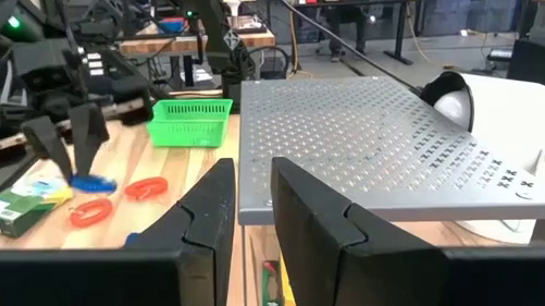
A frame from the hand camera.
The gap between the jaw tips and the box at [11, 211] is about 43.8 centimetres.
